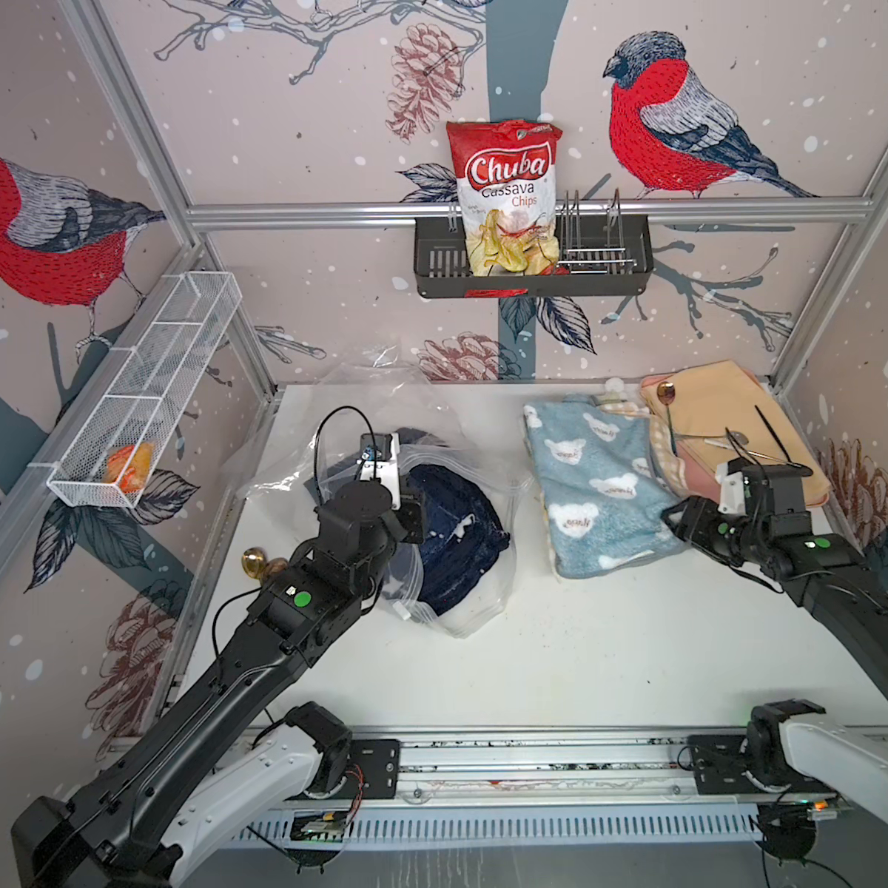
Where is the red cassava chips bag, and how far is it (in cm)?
(504, 168), 83.1 cm
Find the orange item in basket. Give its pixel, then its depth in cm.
(131, 465), 67.5 cm
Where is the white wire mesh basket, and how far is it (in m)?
(112, 448), 0.725 m
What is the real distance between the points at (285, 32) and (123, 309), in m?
0.48
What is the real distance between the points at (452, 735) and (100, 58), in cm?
107.9
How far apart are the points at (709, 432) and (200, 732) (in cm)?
100.8
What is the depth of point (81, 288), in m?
0.75
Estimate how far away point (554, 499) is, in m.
0.86
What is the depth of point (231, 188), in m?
0.92
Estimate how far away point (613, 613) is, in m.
0.89
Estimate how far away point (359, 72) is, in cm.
81.0
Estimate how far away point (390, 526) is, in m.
0.54
